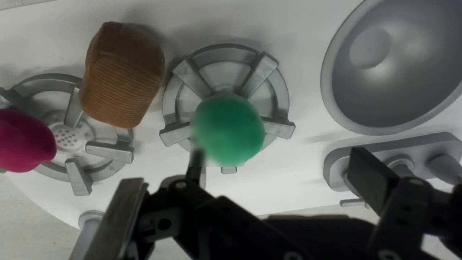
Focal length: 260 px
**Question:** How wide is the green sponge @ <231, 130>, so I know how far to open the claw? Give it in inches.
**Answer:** 2.4 inches

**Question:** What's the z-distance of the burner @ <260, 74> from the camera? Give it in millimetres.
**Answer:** 242 millimetres.

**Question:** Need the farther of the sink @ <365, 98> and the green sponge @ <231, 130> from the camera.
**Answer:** The sink is further away.

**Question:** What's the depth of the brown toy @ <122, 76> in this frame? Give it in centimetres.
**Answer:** Maybe 19.3 centimetres.

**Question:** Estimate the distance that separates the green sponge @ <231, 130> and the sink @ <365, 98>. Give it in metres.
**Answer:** Somewhere around 0.168 metres.

